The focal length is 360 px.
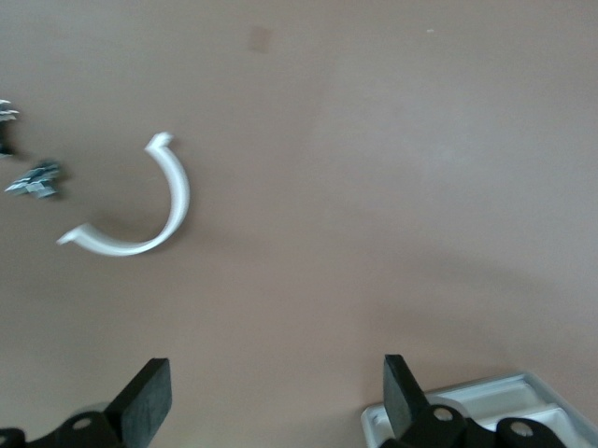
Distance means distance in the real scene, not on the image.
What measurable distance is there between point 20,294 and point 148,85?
342 millimetres

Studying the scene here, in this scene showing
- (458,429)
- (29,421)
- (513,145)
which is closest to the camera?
(458,429)

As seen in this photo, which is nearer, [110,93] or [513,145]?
[110,93]

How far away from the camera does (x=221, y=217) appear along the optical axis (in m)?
0.496

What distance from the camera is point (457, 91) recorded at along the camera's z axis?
478 millimetres

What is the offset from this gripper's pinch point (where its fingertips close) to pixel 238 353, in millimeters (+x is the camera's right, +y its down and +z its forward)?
(-85, 128, 384)

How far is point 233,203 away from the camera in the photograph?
49.3cm

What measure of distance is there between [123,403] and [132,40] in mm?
454

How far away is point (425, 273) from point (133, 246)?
1.372 ft

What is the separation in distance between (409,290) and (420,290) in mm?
17

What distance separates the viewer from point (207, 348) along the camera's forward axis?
1.781 feet

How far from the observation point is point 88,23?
1.406 feet

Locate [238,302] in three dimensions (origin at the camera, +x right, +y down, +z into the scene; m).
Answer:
(-0.092, 0.109, 0.528)

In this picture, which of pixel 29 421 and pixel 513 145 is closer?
pixel 513 145

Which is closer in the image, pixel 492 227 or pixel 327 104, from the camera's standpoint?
pixel 327 104

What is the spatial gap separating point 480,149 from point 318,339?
0.361m

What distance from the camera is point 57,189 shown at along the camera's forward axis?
1.546 ft

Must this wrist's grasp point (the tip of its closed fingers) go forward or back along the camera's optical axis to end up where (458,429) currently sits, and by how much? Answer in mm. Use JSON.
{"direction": "back", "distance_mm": 67}

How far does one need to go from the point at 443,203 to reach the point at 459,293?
5.68 inches

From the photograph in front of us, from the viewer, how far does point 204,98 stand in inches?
18.03

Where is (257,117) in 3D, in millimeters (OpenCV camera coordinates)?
(-58, -144, 468)

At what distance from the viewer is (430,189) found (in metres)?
0.508

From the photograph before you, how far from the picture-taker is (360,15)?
44.8 cm

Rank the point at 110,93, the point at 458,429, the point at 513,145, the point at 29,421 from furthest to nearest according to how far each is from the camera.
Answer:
the point at 29,421
the point at 513,145
the point at 110,93
the point at 458,429

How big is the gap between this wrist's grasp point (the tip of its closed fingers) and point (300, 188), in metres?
0.350

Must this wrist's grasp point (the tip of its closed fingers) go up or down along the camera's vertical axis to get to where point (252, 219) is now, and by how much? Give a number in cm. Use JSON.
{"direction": "up", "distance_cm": 7.4}

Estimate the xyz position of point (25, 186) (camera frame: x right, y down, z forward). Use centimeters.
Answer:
(-34.9, -5.3, 45.3)
